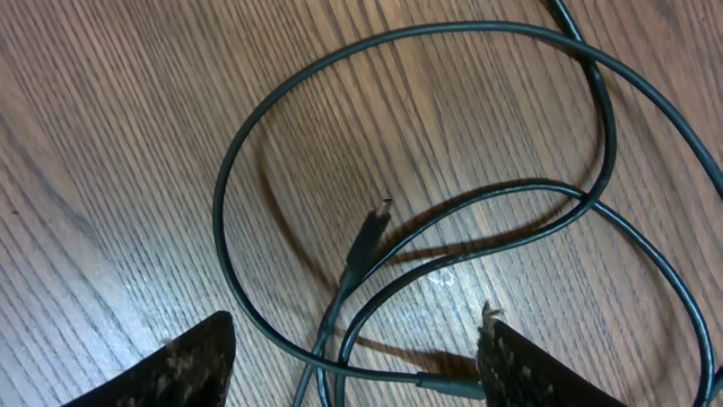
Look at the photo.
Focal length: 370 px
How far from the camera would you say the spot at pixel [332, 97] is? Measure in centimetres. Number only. 16.8
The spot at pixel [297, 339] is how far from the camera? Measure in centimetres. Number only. 17.6
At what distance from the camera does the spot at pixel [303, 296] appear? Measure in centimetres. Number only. 17.5
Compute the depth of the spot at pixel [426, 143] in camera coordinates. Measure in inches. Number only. 6.8
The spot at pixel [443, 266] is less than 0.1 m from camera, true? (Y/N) N
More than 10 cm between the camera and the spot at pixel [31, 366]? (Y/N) Y
